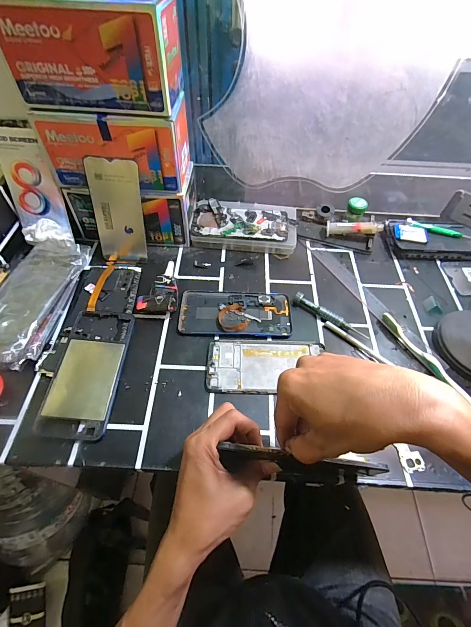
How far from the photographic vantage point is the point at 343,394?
0.201m

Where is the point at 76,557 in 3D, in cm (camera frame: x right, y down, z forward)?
(-38.8, 59.6, 77.3)

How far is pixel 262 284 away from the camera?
1.581ft

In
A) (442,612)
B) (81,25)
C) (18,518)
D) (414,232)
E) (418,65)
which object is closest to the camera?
(81,25)

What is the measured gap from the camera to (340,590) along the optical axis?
457 mm

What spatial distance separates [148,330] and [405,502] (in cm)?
102.3

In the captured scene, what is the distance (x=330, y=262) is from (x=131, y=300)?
31.2 cm

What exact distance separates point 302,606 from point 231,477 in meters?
0.241

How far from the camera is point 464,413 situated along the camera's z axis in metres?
0.181

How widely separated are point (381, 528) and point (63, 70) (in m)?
1.277

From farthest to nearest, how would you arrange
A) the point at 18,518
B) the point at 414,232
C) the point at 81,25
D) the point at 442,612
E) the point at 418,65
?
the point at 442,612 > the point at 18,518 > the point at 414,232 > the point at 418,65 > the point at 81,25

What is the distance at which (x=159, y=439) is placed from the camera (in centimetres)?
34.7

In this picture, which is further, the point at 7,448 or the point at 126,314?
the point at 126,314

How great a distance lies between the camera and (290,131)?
0.469m

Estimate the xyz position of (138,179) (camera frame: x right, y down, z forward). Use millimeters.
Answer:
(-130, -179, 425)

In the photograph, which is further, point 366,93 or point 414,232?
point 414,232

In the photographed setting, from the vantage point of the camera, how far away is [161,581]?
249 millimetres

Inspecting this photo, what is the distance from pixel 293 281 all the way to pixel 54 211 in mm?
374

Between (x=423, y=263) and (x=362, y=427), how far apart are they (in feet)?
1.379

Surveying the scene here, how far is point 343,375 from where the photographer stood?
0.210 meters

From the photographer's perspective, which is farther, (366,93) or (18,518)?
(18,518)

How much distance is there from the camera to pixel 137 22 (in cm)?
30.8

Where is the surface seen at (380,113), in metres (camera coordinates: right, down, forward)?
(0.204, -0.281, 0.445)
